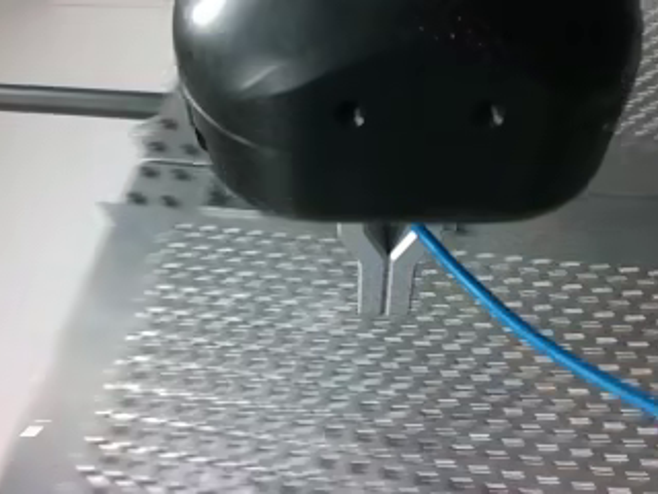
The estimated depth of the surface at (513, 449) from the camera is 37.9 cm.
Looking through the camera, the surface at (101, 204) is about 55.9 cm away.
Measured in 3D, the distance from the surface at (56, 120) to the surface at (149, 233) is 23.2 cm.
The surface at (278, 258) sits 48.5 cm from the camera.
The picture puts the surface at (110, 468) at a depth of 40.1 cm.
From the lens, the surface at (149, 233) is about 51.3 cm away.
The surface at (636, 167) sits 50.0 cm from the camera.
